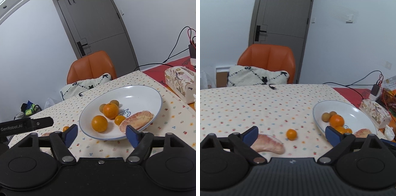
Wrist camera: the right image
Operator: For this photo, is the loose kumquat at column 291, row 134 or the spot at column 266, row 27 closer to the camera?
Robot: The loose kumquat at column 291, row 134.
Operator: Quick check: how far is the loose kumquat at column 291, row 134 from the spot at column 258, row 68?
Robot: 69.5 centimetres.
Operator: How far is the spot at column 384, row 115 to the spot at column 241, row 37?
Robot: 171.4 centimetres.
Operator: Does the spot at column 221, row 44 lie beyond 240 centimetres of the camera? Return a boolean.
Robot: False
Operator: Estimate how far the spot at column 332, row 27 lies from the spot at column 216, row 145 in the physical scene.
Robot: 148.0 centimetres.
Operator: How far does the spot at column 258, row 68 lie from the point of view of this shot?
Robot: 79.9 centimetres.
